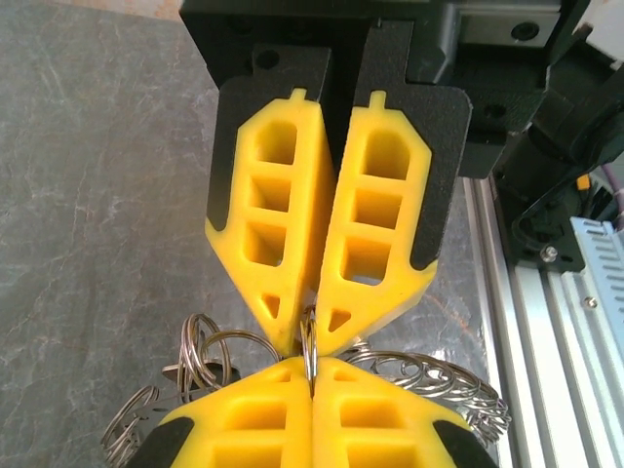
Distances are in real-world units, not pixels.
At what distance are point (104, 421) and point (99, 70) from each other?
419mm

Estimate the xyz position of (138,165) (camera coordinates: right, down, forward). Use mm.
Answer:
(-169, -70, 383)

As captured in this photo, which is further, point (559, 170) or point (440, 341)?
point (559, 170)

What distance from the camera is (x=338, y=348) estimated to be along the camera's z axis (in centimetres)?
9.0

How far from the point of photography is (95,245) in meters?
0.323

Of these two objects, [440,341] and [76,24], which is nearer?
[440,341]

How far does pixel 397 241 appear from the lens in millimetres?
87

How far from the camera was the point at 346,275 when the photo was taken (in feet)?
0.328

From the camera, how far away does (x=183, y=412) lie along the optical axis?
0.217 feet

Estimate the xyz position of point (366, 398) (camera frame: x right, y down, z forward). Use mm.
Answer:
(11, 31, 71)

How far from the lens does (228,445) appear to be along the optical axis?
2.31 inches

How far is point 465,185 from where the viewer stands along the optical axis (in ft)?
1.327

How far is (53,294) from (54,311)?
0.048 feet

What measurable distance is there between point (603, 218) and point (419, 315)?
244 millimetres

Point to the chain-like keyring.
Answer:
(444, 385)

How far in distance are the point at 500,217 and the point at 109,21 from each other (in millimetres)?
583

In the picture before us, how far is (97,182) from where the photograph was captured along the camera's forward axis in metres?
0.364

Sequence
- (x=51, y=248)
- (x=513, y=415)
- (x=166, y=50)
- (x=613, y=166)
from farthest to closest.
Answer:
(x=166, y=50) → (x=613, y=166) → (x=51, y=248) → (x=513, y=415)
